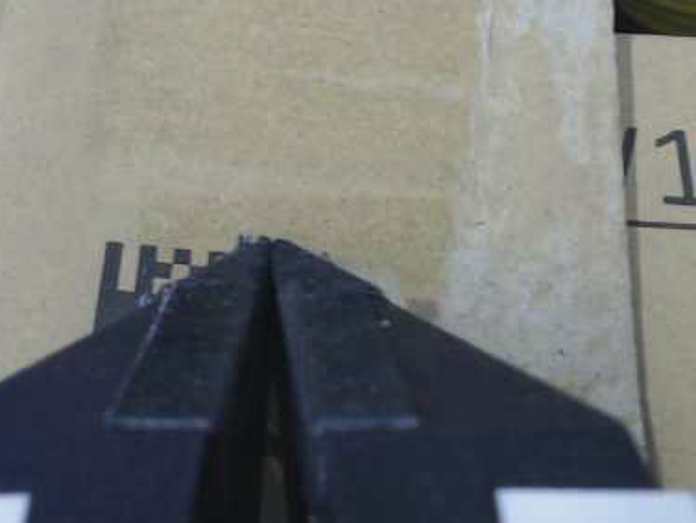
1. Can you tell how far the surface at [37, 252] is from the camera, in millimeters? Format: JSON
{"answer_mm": 187}
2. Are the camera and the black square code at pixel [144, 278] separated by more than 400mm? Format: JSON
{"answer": false}
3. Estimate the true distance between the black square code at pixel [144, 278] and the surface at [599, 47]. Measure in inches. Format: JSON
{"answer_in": 3.5}
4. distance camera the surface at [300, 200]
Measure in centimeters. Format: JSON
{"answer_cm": 19.4}
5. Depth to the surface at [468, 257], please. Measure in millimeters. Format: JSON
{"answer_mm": 193}
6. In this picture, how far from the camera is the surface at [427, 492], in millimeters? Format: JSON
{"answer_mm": 87}
